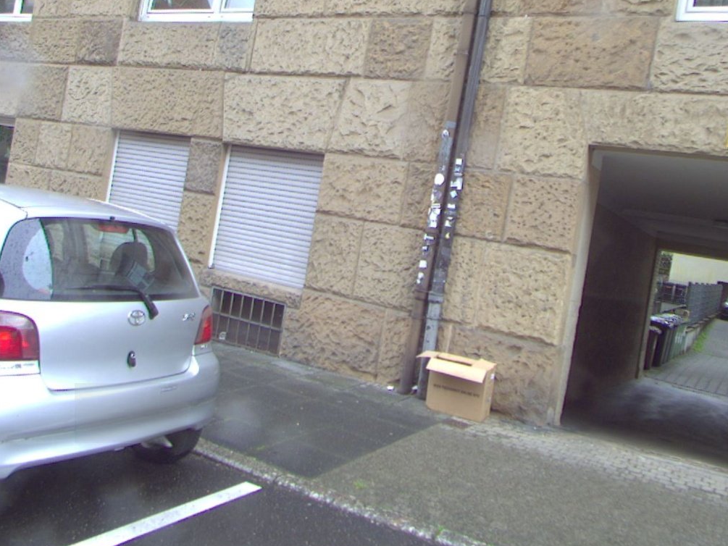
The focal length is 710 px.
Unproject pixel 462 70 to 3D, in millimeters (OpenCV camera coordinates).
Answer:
(906, -1799, 6523)

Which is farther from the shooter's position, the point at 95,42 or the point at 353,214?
the point at 95,42

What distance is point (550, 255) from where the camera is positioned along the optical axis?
622 cm

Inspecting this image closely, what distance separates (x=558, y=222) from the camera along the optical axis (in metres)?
6.17

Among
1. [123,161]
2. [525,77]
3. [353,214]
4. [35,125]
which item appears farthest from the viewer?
[35,125]

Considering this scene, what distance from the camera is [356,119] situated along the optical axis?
283 inches

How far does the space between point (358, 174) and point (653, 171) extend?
115 inches

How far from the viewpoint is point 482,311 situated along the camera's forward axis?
648cm

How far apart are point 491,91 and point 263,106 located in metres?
2.60

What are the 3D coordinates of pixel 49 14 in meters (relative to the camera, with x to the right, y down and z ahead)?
(-4.40, -3.47, 9.72)

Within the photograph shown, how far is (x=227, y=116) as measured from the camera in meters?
8.00

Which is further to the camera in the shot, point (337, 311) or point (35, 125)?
point (35, 125)

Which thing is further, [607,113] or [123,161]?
[123,161]

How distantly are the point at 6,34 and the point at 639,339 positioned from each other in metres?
12.2

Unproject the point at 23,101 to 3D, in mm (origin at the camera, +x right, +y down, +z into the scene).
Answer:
(-4814, -2328, 9889)

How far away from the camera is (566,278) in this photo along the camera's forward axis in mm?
6156

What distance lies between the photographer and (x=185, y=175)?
849 centimetres

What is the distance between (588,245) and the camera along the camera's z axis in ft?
21.7

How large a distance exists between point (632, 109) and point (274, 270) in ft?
12.9

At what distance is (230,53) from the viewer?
8.06 metres

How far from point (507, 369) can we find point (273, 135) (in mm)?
3450

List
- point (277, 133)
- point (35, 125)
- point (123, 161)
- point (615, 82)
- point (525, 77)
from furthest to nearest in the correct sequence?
point (35, 125)
point (123, 161)
point (277, 133)
point (525, 77)
point (615, 82)

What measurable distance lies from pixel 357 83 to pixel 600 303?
17.3 feet
